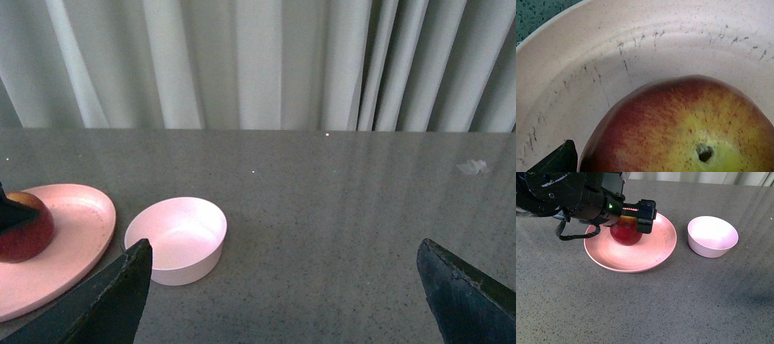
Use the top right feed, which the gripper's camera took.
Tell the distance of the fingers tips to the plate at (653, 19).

3.7 in

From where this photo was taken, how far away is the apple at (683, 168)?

3.4 in

